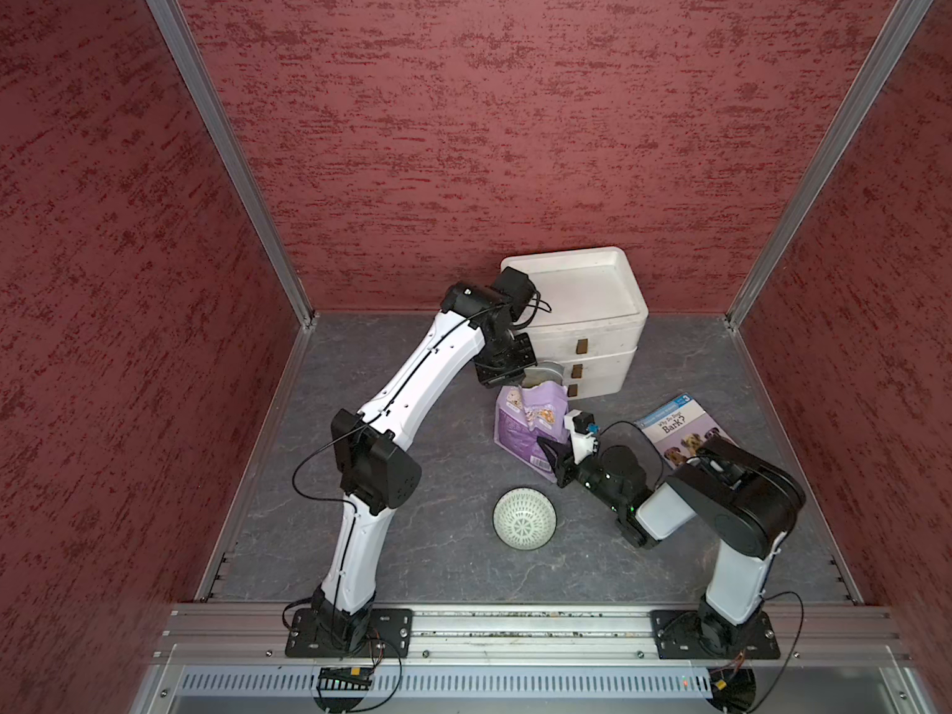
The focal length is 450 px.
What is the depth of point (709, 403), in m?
1.056
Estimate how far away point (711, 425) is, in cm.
99.8
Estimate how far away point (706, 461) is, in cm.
58.8
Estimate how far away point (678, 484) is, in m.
0.549
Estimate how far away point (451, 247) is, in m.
1.095
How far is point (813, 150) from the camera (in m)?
0.917
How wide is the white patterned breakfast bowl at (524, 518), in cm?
11.6
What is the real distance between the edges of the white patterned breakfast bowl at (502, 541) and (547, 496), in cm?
11.7
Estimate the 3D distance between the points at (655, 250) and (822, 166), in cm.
35.8
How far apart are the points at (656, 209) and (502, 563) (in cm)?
81.8
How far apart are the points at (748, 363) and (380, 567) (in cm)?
103.1
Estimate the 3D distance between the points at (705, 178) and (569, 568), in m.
0.841
